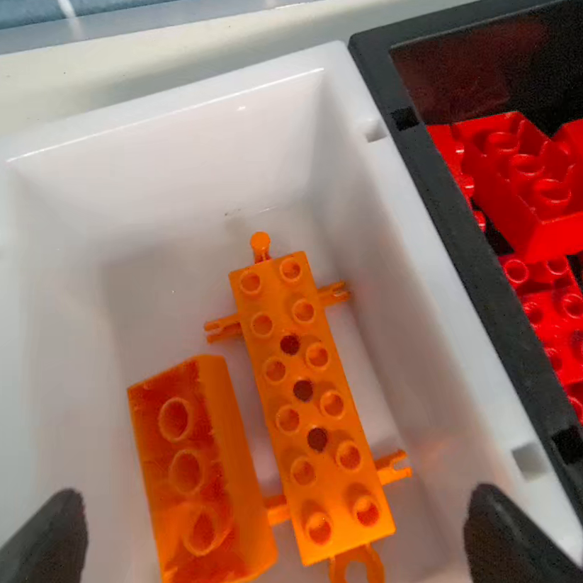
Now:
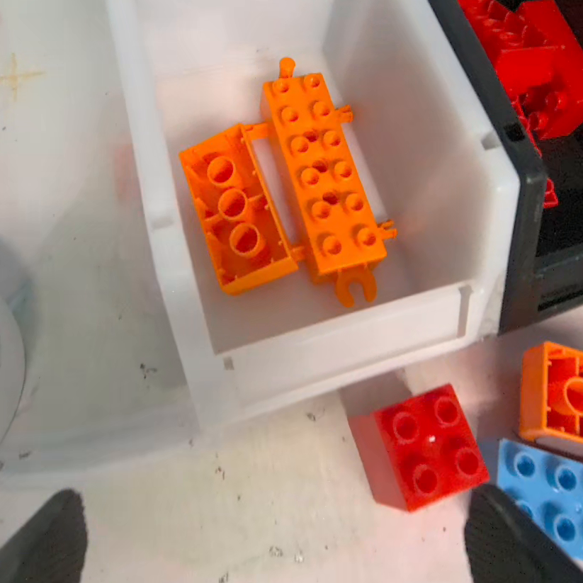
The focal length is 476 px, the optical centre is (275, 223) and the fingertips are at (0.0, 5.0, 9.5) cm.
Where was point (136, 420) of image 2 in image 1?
out of view
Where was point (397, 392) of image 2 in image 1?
out of view
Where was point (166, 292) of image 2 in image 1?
out of view
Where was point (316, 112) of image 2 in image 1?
[295, 314]
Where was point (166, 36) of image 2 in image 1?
[98, 233]
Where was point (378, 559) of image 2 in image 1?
out of view
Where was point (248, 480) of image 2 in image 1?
out of view
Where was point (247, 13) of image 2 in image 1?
[203, 189]
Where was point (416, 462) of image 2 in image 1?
out of view
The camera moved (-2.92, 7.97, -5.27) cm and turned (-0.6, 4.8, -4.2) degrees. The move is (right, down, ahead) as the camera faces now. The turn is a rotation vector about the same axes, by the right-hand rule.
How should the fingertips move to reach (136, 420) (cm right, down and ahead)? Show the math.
Match in image 1: out of view, so can't triangulate
Estimated depth: about 19.4 cm
Right of the camera: about -5.6 cm
Down from the camera: about 7.5 cm
From the fingertips = (right, down, depth) - fingertips = (-5.6, 7.5, 19.4) - (0.0, 5.0, 9.5) = (-5.6, 2.5, 9.9) cm
Between the fingers? no
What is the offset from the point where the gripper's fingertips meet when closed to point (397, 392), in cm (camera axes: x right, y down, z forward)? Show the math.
Match in image 1: out of view, so can't triangulate
Estimated depth: about 20.9 cm
Right of the camera: about 5.4 cm
Down from the camera: about 6.9 cm
From the fingertips = (right, down, depth) - fingertips = (5.4, 6.9, 20.9) - (0.0, 5.0, 9.5) = (5.4, 1.9, 11.4) cm
Between the fingers? no
